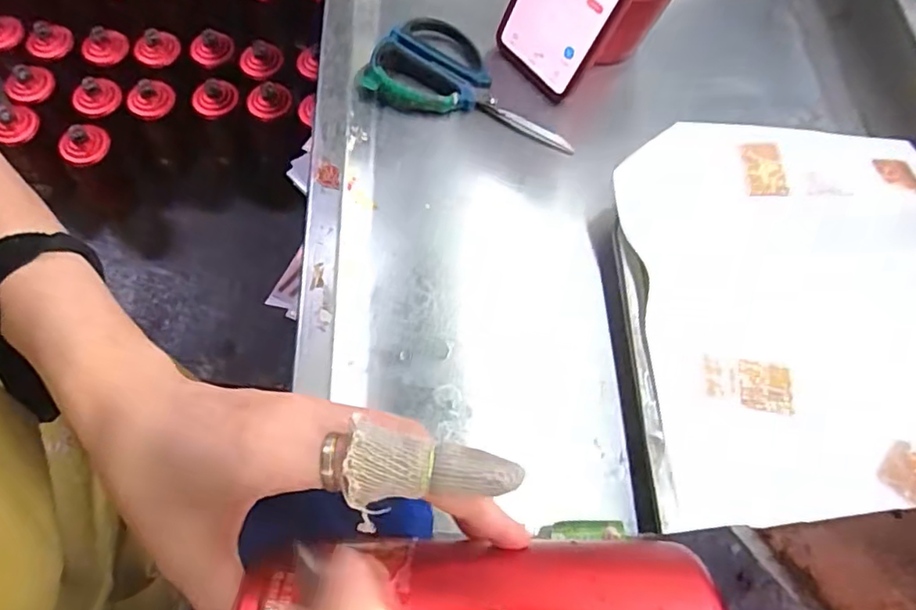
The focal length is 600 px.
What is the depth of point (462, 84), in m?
0.45
